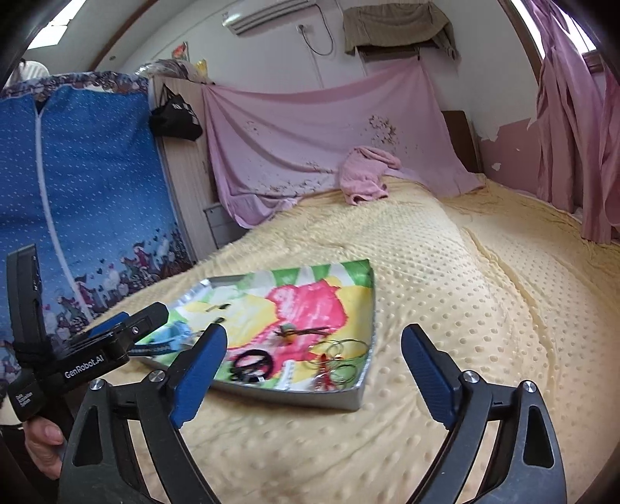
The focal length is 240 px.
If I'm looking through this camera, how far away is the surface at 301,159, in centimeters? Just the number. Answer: 142.2
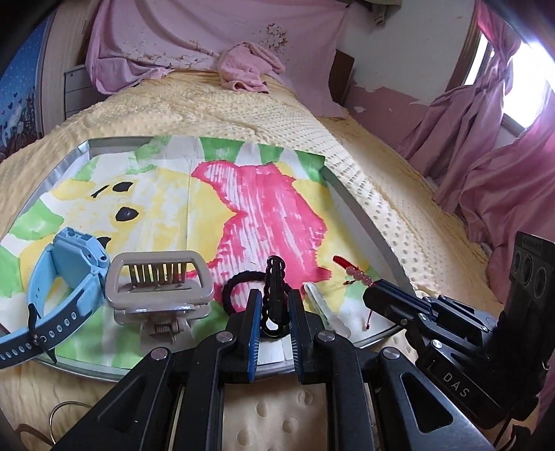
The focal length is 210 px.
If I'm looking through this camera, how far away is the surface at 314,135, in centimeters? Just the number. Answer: 49.2
